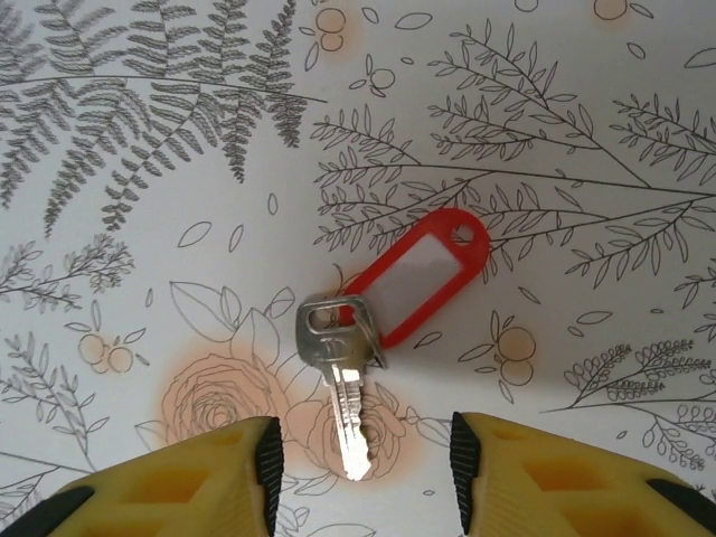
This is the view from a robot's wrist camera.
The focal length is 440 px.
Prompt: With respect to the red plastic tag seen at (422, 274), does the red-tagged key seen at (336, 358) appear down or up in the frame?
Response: down

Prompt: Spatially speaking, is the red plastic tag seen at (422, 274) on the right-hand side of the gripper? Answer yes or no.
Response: yes

